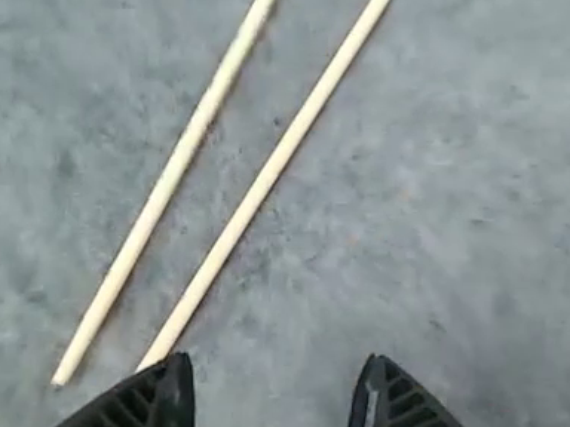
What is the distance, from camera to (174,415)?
117mm

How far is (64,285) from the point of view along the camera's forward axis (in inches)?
8.71

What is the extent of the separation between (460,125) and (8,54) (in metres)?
0.162

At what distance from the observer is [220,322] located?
8.78 inches

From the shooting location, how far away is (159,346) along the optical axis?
0.706 feet

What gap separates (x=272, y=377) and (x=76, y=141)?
0.347ft

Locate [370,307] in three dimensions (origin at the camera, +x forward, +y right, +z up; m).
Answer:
(0.232, 0.029, -0.032)

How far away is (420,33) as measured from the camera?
25.6 cm

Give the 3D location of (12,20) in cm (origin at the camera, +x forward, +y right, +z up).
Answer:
(23.7, -9.6, 6.8)

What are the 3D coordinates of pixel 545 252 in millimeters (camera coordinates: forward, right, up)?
(244, 90, -14)

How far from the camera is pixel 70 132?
233mm

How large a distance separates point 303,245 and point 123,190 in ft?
0.213

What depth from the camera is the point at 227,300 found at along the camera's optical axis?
0.225m

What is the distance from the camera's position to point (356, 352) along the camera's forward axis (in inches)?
8.97

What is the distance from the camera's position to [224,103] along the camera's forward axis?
23.9cm

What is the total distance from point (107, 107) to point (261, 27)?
6.2 cm

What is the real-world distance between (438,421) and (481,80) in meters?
0.172

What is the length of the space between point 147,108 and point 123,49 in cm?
2.3
